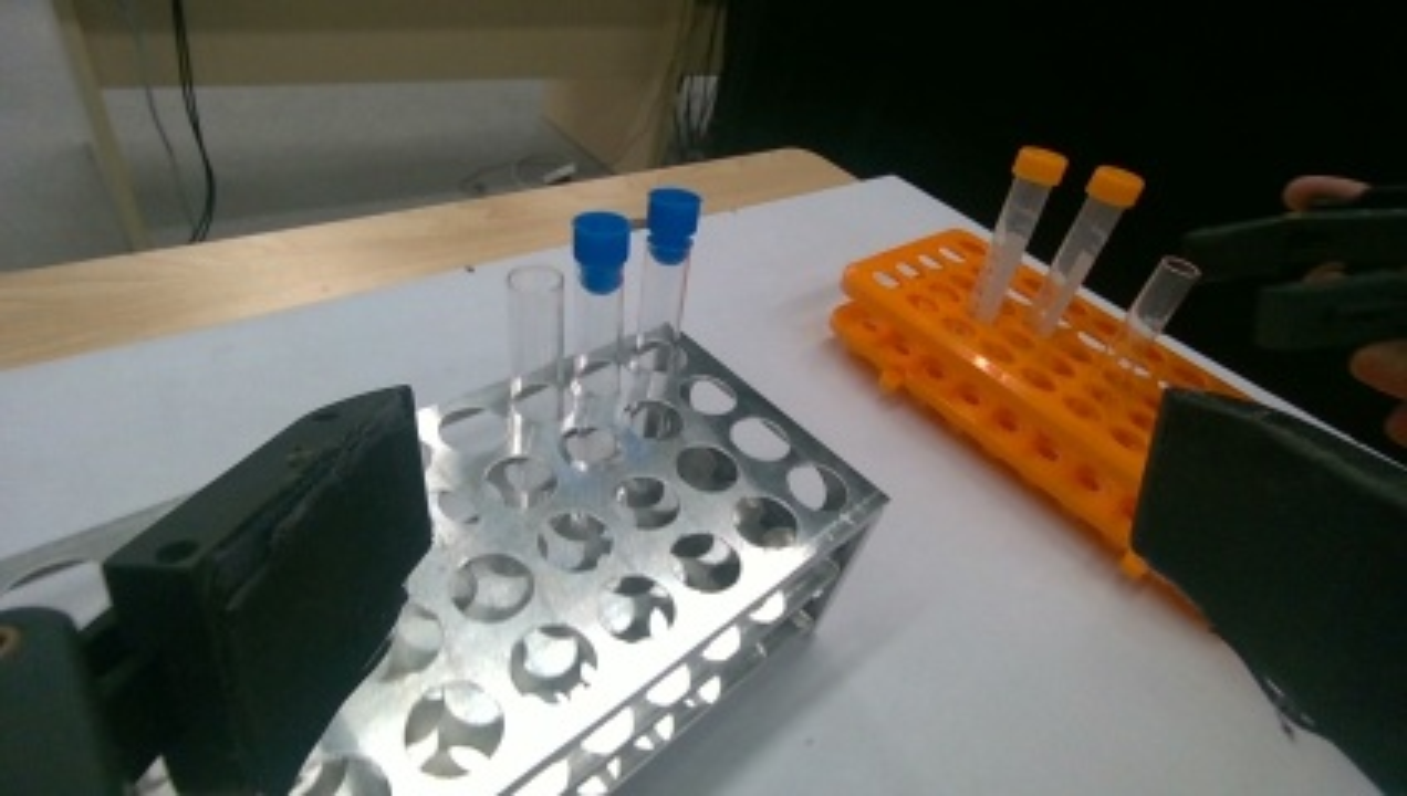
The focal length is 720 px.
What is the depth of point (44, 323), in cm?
31.9
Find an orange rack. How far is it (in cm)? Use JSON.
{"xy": [1036, 393], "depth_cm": 32.5}
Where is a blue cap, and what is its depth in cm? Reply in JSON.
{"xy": [598, 227], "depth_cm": 19.7}
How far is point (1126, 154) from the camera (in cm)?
102.4
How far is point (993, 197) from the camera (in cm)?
120.3
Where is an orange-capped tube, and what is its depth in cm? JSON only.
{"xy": [1036, 170], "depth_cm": 32.0}
